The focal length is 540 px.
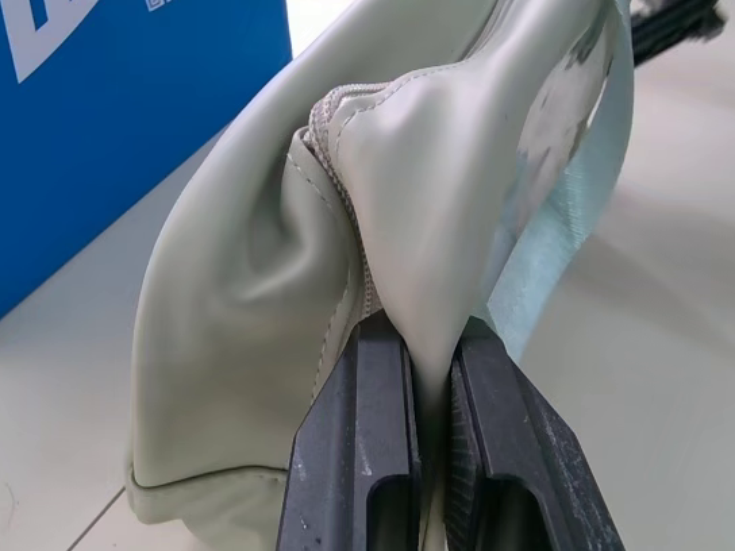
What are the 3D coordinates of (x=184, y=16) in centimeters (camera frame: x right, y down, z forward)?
(-10.6, -15.1, 31.1)

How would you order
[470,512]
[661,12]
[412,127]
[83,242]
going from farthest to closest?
[83,242] → [661,12] → [412,127] → [470,512]

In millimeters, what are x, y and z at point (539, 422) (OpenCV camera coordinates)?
(21, 18, 66)

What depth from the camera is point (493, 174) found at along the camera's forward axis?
0.08 m

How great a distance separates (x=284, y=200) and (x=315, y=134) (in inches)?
0.52

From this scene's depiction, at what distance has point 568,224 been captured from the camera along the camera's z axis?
19.6 centimetres

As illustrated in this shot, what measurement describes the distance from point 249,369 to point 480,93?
0.07 metres

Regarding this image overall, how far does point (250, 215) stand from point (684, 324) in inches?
8.75

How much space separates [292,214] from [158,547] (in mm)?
159

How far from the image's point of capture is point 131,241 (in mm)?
305

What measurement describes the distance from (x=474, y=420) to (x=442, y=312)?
0.053 ft

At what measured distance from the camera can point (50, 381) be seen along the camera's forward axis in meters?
0.24

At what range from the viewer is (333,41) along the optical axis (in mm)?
110

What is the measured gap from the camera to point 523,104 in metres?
0.09

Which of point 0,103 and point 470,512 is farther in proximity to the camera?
point 0,103

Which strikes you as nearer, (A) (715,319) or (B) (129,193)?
(A) (715,319)

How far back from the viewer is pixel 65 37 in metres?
0.25

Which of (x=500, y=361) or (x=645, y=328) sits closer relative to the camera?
(x=500, y=361)

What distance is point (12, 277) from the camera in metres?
0.27

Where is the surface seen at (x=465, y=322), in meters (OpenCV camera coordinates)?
(0.014, 0.007, 0.077)

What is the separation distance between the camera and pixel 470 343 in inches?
2.94

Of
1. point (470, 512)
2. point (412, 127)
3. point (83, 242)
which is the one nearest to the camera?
point (470, 512)
